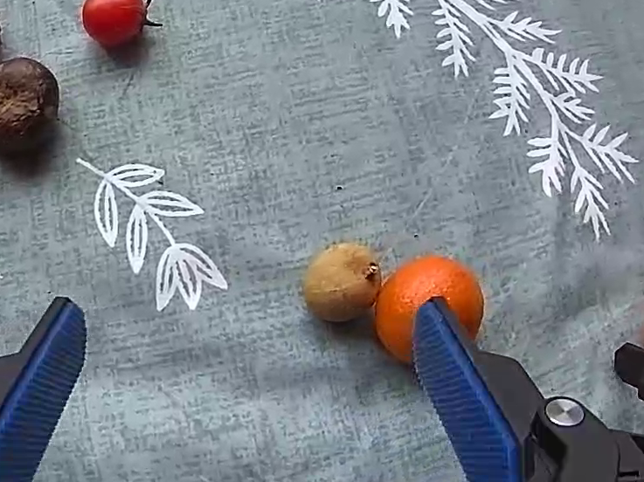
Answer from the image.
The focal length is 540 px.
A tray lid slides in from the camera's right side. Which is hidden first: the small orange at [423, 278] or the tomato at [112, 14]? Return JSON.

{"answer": "the small orange"}

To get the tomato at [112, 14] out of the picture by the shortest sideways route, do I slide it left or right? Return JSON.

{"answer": "left"}

